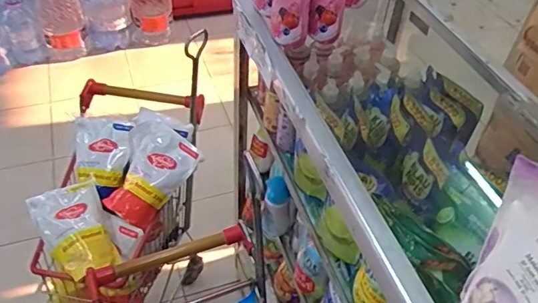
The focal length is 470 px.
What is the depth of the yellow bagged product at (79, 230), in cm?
115.1
